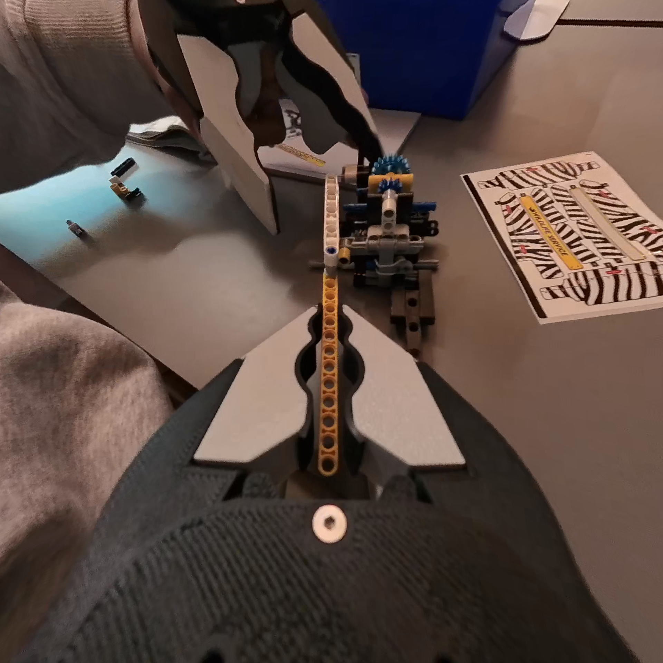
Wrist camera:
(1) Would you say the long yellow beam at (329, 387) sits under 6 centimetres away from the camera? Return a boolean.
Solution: false
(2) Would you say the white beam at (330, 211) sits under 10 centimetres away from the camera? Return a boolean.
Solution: false
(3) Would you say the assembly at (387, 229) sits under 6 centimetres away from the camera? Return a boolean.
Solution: false
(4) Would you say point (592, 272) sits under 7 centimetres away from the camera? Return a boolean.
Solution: false
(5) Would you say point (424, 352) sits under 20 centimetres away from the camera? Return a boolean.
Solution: true
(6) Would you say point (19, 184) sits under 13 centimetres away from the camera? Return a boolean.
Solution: false
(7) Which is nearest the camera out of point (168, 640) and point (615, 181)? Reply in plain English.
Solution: It's point (168, 640).
